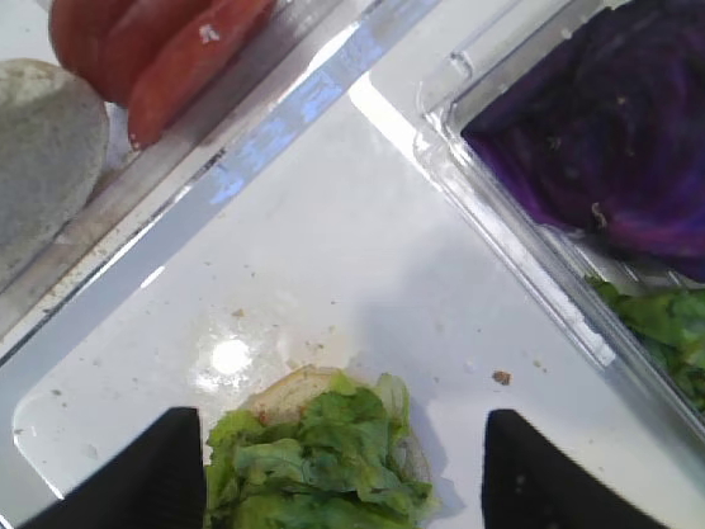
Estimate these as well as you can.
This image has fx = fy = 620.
Would the purple cabbage at (x=618, y=140) remain out ahead of the end effector after it moves 30cm forward?
[A] No [B] Yes
=> A
Would lining up on the purple cabbage at (x=618, y=140) mean heading right?
[A] Yes [B] No
=> A
Up or down in my own frame, to aim at the purple cabbage at (x=618, y=140)?
[A] down [B] up
=> B
